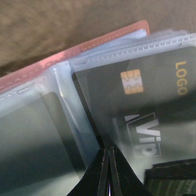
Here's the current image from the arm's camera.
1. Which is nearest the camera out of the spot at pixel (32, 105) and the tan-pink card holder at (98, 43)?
the spot at pixel (32, 105)
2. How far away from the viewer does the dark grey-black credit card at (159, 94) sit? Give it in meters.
about 0.08 meters
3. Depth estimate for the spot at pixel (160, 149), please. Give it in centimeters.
about 9 centimeters
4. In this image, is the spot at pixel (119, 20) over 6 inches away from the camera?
no
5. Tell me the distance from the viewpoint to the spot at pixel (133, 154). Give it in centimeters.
about 10 centimeters
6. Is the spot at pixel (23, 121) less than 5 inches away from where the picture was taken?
yes
